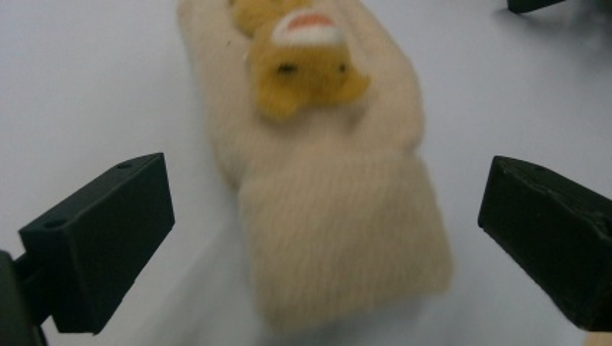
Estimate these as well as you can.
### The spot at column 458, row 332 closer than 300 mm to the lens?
yes

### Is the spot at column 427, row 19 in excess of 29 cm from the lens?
no

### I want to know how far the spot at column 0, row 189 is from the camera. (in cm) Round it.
about 14 cm

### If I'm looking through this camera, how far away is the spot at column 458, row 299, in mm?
about 141 mm

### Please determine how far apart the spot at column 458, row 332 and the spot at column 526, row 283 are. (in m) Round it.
about 0.04 m

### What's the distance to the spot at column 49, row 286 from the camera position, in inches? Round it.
about 2 in

